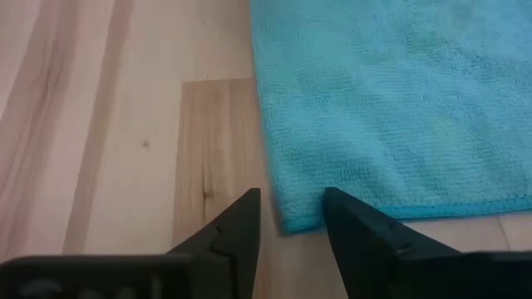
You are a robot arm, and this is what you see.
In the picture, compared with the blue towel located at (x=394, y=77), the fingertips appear lower.
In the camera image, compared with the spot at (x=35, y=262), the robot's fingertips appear higher.
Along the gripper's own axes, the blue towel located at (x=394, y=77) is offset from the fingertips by 0.048 metres right, 0.044 metres up and 0.032 metres forward.
